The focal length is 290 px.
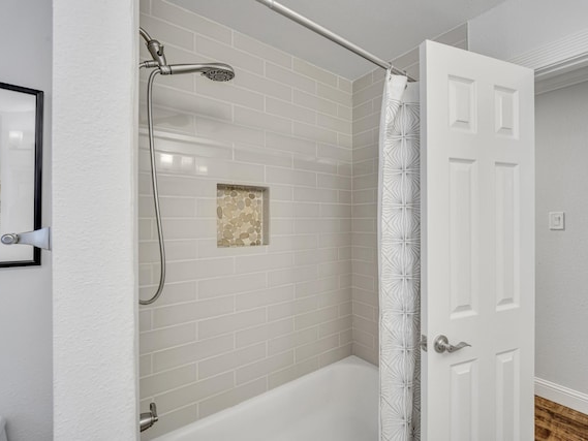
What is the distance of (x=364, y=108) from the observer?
214 cm

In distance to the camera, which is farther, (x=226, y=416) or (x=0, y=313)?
(x=226, y=416)

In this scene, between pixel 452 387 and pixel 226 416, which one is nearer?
pixel 452 387

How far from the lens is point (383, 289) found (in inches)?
50.9

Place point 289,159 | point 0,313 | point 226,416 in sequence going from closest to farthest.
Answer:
1. point 0,313
2. point 226,416
3. point 289,159

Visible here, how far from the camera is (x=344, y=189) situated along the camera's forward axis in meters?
2.18

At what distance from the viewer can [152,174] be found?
4.20ft

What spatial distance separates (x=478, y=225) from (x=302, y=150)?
1142mm

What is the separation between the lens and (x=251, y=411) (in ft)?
5.23

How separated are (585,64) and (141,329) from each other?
235cm

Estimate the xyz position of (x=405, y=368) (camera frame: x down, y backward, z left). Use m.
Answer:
(0.66, -1.28, -0.50)

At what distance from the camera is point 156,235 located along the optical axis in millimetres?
1403

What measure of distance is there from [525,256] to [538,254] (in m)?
1.22

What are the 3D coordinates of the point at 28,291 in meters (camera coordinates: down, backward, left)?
(0.25, -1.02, 0.92)

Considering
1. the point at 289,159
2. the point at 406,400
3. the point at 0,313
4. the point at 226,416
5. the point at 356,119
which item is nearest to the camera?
the point at 0,313

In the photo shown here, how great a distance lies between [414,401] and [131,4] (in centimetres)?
173

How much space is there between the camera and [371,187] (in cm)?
207

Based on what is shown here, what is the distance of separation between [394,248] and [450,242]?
0.23 meters

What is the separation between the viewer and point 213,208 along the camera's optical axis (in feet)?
5.17

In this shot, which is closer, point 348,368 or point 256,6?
point 256,6

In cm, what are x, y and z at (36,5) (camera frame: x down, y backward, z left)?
(-75, -102, 90)

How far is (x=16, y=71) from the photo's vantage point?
3.35ft

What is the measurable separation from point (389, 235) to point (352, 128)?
123 cm
